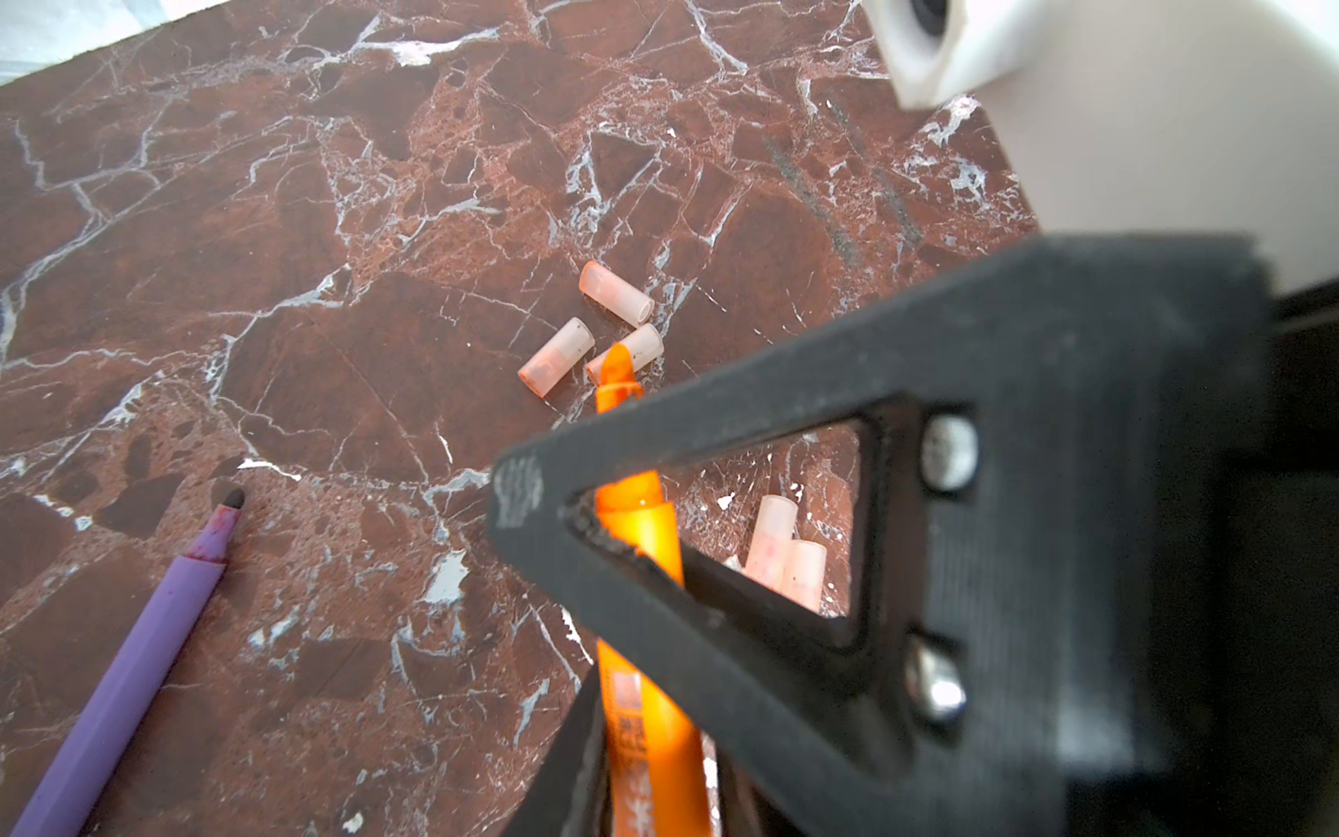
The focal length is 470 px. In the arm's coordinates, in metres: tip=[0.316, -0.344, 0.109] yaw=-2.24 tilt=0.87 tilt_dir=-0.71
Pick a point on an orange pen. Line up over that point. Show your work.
Orange pen: at (638, 523)
Going straight down, the gripper lands at: (663, 688)
Gap right in the picture ≈ -0.006 m
Gap up in the picture ≈ 0.025 m
Picture right, in the arm's axes = (cos(yaw), sin(yaw)) = (cos(-2.24), sin(-2.24)) = (-0.620, -0.784)
Picture up, in the arm's axes = (-sin(yaw), cos(yaw)) = (0.784, -0.620)
Move = gap right × picture right + gap up × picture up = -0.006 × (-0.620, -0.784) + 0.025 × (0.784, -0.620) = (0.023, -0.011) m
New position = tip + move = (0.316, -0.344) + (0.023, -0.011) = (0.339, -0.355) m
Length of the move = √(0.023² + (-0.011)²) = 0.025 m
Lined up before the move (within 0.02 m)? 0.025 ≥ 0.02, so no
